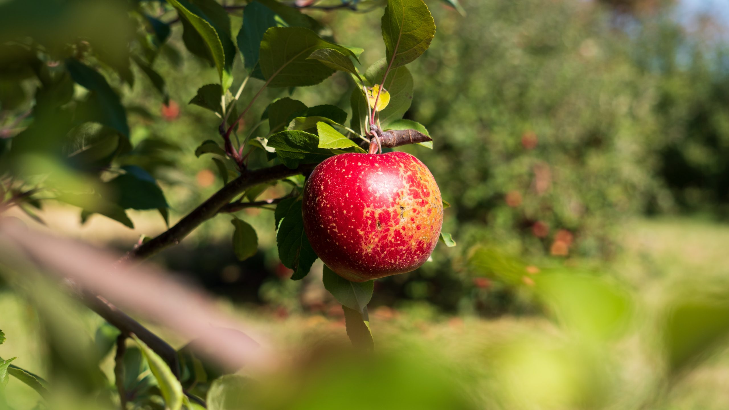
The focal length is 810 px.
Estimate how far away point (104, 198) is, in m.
0.61
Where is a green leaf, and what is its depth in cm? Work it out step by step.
Position in the image: (294, 57)
Endpoints: (259, 54), (353, 55)
Size in the image = √((353 - 259)² + (55 - 54)²) = 94 px
Actual size ≈ 5.6 cm
Depth = focal length · actual size / size in the image = 810 · 5.6 / 94 = 48.3 cm
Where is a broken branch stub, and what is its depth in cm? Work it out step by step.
Position in the image: (397, 139)
Endpoints: (370, 143), (431, 138)
Size in the image = √((431 - 370)² + (143 - 138)²) = 61 px
Actual size ≈ 3.4 cm
Depth = focal length · actual size / size in the image = 810 · 3.4 / 61 = 45.1 cm
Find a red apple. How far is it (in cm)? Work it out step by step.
Position in the image: (372, 214)
Endpoints: (304, 211), (442, 217)
Size in the image = √((442 - 304)² + (217 - 211)²) = 138 px
Actual size ≈ 7.5 cm
Depth = focal length · actual size / size in the image = 810 · 7.5 / 138 = 44.0 cm
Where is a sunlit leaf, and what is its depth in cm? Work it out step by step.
Position in the image: (348, 290)
Endpoints: (323, 276), (369, 301)
Size in the image = √((369 - 323)² + (301 - 276)²) = 52 px
Actual size ≈ 3.0 cm
Depth = focal length · actual size / size in the image = 810 · 3.0 / 52 = 46.7 cm
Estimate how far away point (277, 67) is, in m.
0.49
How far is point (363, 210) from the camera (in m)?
0.43
